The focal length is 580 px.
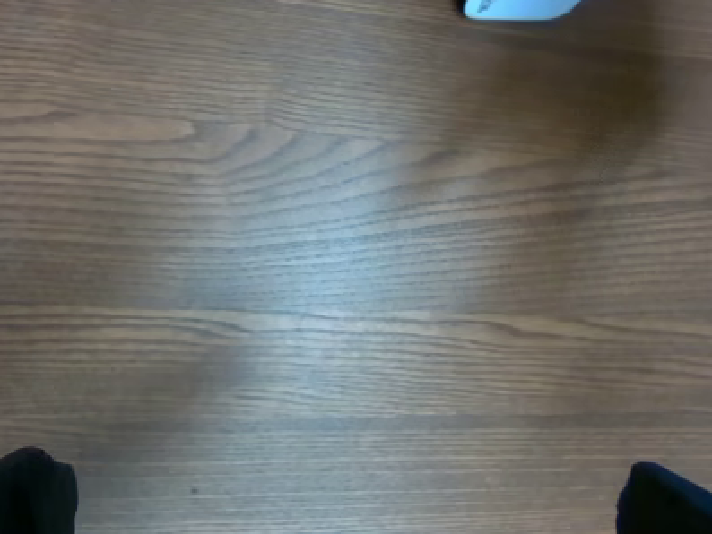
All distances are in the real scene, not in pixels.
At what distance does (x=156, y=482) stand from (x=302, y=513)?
97 millimetres

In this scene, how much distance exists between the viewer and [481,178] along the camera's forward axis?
0.430m

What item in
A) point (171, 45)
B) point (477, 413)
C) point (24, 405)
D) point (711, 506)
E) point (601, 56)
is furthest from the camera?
point (601, 56)

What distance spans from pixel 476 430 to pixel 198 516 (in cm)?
20.0

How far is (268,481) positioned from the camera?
38.2 centimetres

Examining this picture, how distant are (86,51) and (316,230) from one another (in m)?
0.185

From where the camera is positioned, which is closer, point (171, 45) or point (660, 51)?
point (171, 45)

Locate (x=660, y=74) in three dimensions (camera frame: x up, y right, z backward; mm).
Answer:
(155, 245, -474)

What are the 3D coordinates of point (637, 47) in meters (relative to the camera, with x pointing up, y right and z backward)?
(0.175, 0.224, -0.470)

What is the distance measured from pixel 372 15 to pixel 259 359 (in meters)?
0.253

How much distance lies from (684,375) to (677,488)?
0.444 metres

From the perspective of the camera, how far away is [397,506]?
403mm

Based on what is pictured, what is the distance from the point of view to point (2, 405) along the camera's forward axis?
34.4 cm

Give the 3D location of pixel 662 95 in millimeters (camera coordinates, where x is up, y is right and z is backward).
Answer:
(137, 246, -473)

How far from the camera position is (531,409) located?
432mm

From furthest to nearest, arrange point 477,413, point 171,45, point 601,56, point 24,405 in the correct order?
point 601,56 → point 477,413 → point 171,45 → point 24,405

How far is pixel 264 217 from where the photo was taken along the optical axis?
38.9 centimetres

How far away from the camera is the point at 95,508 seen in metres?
0.354

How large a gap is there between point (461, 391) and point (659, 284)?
0.186 meters

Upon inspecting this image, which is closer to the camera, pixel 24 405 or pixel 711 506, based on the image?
pixel 711 506

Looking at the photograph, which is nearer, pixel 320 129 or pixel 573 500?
pixel 320 129

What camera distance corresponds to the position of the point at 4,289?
348 mm

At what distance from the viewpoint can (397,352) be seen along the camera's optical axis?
1.338 ft
